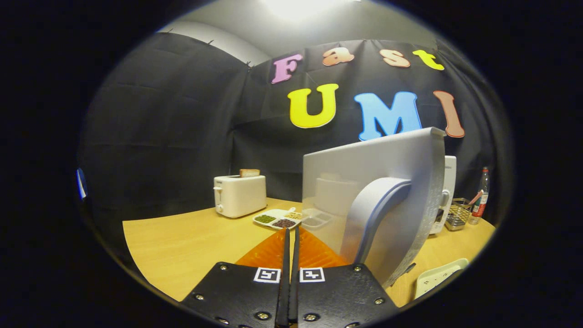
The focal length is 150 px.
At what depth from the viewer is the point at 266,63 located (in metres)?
0.939

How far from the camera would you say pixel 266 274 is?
0.206 ft

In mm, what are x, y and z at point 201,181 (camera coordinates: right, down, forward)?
(-581, 84, 791)

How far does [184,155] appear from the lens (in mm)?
689

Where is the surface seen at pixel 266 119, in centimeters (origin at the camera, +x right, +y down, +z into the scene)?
(-18.5, -36.4, 88.4)

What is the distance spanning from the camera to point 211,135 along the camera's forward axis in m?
0.835

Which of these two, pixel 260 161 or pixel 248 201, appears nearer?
pixel 248 201

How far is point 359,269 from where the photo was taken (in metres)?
0.064

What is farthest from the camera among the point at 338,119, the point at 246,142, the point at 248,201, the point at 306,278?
the point at 246,142

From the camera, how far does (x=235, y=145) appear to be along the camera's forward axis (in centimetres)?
96.9

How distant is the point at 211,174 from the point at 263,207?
50.1 centimetres

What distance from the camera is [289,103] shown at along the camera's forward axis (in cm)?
82.9

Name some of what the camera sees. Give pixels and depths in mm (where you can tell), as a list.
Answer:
- microwave door (382, 200)
- pale wooden table (182, 246): 236 mm
- curved grey handle (371, 214)
- orange ribbed mat (314, 253): 98 mm
- white divided tray (278, 218): 476 mm
- wire basket (457, 214)

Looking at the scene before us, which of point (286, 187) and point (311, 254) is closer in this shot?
point (311, 254)

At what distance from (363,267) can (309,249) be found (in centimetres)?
5.0

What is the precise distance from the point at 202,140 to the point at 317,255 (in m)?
0.957

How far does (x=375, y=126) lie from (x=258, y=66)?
114.3cm

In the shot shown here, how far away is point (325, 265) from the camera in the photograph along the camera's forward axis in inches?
3.14
